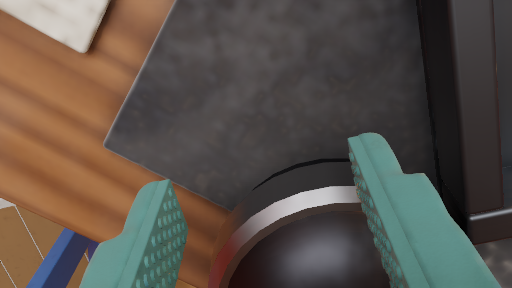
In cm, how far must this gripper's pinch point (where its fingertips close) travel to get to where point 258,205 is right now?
1.9

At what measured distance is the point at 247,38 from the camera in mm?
172

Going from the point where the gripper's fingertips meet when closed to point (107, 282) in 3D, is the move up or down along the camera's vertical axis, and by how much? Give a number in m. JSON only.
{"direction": "down", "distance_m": 0.018}

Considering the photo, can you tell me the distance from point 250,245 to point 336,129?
56 mm

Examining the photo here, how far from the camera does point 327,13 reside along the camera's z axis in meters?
0.168

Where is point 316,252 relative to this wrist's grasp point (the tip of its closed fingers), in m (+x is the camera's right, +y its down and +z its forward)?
(0.017, 0.021, 0.001)

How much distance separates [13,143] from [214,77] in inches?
3.55

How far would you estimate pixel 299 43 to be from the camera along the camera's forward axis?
17.3 centimetres

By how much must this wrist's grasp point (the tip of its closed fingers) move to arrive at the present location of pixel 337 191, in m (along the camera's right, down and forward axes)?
(0.024, 0.003, 0.008)

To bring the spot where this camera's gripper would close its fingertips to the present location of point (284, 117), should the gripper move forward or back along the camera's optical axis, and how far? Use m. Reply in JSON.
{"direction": "forward", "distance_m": 0.032}

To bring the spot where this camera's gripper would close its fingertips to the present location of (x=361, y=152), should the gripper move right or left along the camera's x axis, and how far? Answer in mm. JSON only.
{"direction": "right", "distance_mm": 27}

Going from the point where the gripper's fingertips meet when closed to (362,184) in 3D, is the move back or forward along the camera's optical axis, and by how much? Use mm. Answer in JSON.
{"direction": "back", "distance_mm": 31}

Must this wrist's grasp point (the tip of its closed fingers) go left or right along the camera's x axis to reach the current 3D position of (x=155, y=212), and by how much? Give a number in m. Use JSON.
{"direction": "left", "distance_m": 0.030}

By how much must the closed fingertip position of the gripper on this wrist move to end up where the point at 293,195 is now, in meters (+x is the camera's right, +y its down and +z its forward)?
(0.010, 0.004, 0.010)

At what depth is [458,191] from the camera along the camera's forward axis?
0.168 meters

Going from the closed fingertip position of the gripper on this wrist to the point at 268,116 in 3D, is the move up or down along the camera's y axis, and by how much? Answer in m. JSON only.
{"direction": "up", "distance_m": 0.024}

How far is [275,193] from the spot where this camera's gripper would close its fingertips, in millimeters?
17

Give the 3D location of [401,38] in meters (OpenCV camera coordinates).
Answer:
(0.052, -0.038, 0.172)

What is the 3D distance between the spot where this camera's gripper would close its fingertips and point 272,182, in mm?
25

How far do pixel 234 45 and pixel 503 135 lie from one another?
0.107m
